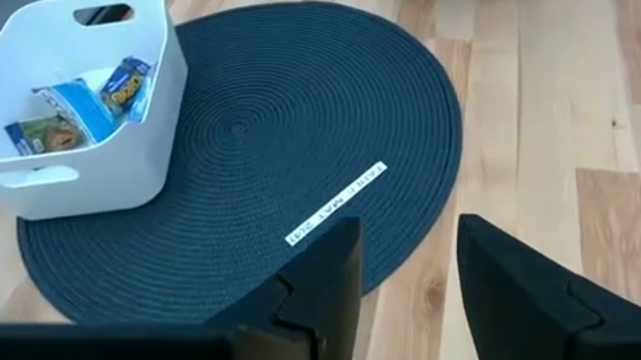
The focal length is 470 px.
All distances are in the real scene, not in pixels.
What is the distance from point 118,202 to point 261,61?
0.633 ft

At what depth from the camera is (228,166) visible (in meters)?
0.40

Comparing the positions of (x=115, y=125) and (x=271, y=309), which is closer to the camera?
(x=271, y=309)

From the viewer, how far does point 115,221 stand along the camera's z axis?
1.268 feet

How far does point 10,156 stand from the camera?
402 mm

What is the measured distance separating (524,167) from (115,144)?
298 mm

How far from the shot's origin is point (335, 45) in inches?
18.67

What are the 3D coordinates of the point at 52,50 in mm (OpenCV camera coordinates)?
(-250, -123, 462)

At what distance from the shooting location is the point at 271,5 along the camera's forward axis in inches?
21.04

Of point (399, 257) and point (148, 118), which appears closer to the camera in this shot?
point (399, 257)

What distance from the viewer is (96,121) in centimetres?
40.3

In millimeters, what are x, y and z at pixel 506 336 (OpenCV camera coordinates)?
(31, 26, 76)

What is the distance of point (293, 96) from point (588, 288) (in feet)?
1.27

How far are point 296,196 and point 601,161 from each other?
238 mm

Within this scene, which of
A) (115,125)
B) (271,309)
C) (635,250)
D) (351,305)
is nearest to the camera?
(271,309)

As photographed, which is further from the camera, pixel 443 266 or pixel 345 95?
pixel 345 95

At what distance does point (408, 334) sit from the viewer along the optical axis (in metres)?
0.29

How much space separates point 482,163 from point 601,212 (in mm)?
92

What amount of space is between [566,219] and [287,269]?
30.1 centimetres

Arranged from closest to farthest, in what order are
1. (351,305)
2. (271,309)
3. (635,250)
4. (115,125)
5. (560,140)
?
(271,309), (351,305), (635,250), (560,140), (115,125)

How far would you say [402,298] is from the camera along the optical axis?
12.18 inches

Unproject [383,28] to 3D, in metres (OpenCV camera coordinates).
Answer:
(0.066, -0.158, 0.479)

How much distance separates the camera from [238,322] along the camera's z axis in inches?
2.46
